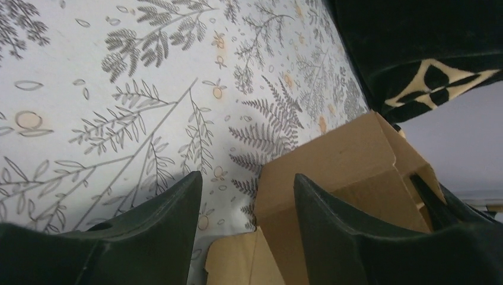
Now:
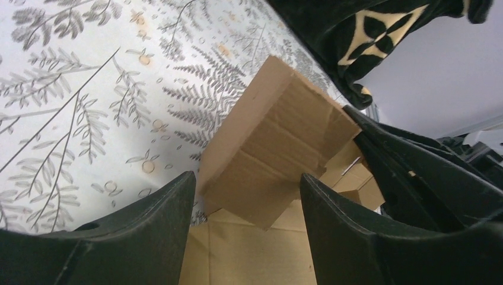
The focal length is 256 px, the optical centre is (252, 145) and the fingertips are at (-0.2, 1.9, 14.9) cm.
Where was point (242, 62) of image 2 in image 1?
[302, 94]
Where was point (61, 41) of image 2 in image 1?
[146, 70]
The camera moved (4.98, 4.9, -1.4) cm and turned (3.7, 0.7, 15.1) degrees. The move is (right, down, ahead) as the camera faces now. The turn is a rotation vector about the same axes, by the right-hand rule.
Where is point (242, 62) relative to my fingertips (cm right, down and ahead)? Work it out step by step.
Match in image 1: (302, 94)
Lens distortion: small
With the camera's turn undone = (302, 94) rotated by (-3.7, -0.7, -15.1) degrees = (286, 100)
Disparity in x = 286 - 242 = 44 px
Pixels from centre = 286 - 252 = 34 px
Depth = (focal length * move right - pixels from centre * move ahead) / disparity = (256 * 4.98 - 34 * (-1.4)) / 44 = (1274.88 - (-47.6)) / 44 = 1322.48 / 44 = 30.1 cm
Right of the camera = (x - centre x) * depth / focal length = (242 - 252) * 30.1 / 256 = -1.2 cm
Down from the camera = (y - centre y) * depth / focal length = (62 - 145) * 30.1 / 256 = -9.8 cm
From the fingertips = (right, down, depth) - fingertips = (-1.2, -9.8, 30.1) - (-0.2, 1.9, 14.9) = (-1.0, -11.7, 15.2) cm
Between the fingers? no
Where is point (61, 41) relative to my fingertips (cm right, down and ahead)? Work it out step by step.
Match in image 1: (146, 70)
Lens distortion: small
With the camera's turn undone = (146, 70) rotated by (-3.7, -0.7, -15.1) degrees = (130, 117)
Disparity in y = 117 - 41 = 76 px
Pixels from centre = 117 - 145 = -28 px
Depth = (focal length * move down - pixels from centre * move ahead) / disparity = (256 * 4.9 - (-28) * (-1.4)) / 76 = (1254.4 - 39.2) / 76 = 1215.2 / 76 = 16.0 cm
Right of the camera ≈ -12.2 cm
Down from the camera ≈ -6.6 cm
From the fingertips = (right, down, depth) - fingertips = (-12.2, -6.6, 16.0) - (-0.2, 1.9, 14.9) = (-12.0, -8.5, 1.1) cm
Between the fingers? no
